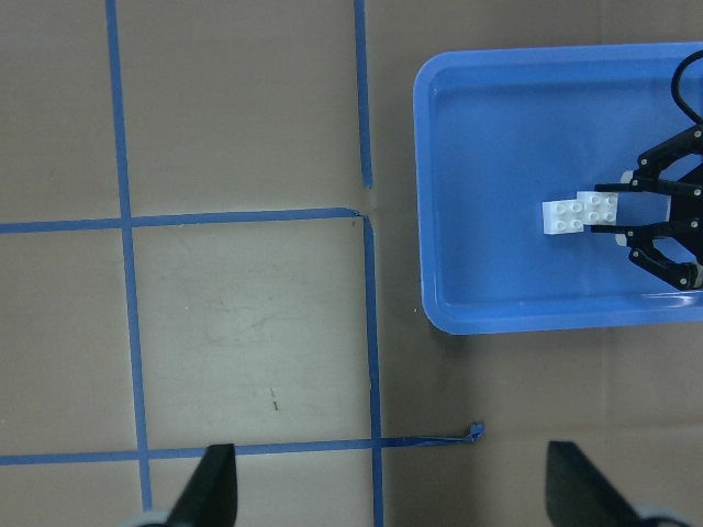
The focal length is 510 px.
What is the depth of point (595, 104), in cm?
50.5
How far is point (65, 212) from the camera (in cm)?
50.5
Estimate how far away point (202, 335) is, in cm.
51.7
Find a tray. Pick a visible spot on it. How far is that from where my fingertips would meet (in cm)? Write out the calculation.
Where the fingertips would meet: at (393, 447), depth ≈ 16.0 cm
Tray: at (521, 129), depth ≈ 50.7 cm
Forward = object depth - fingertip depth = 50.7 - 16.0 = 34.7 cm
Right of the fingertips ≈ 15.3 cm
Down from the fingertips ≈ -19.2 cm
Straight-line distance = √(forward² + right² + down²) = √(34.7² + 15.3² + (-19.2)²) = 42.5 cm
